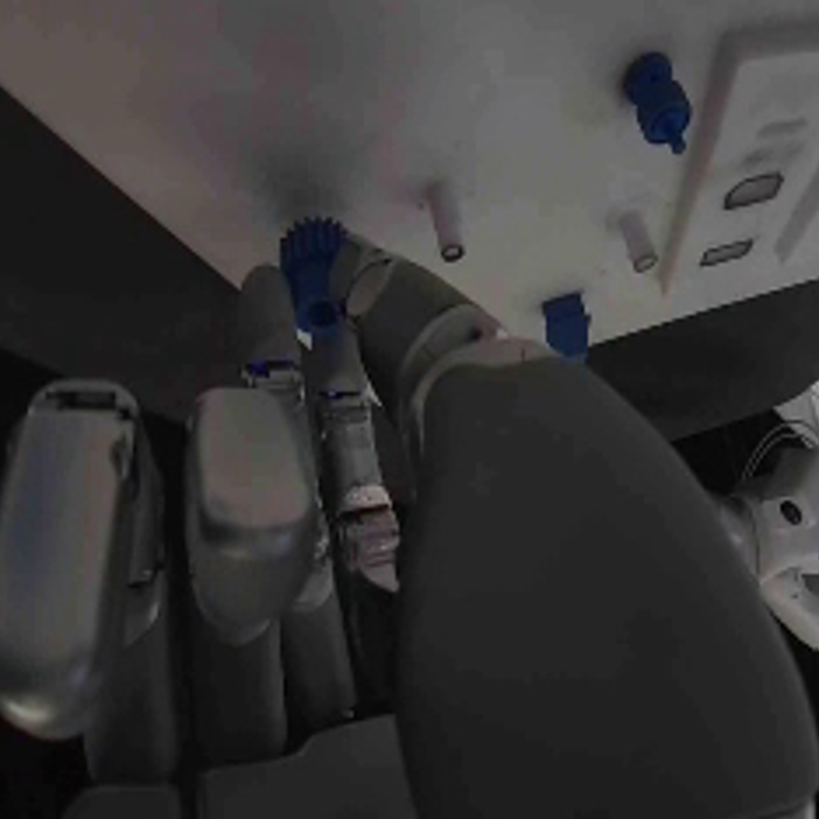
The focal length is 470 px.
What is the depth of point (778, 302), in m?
0.259
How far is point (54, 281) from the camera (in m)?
0.128
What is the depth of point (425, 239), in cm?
15.5
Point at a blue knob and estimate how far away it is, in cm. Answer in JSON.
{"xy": [659, 103], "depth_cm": 10.0}
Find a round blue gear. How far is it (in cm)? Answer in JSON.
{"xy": [309, 243], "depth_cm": 12.6}
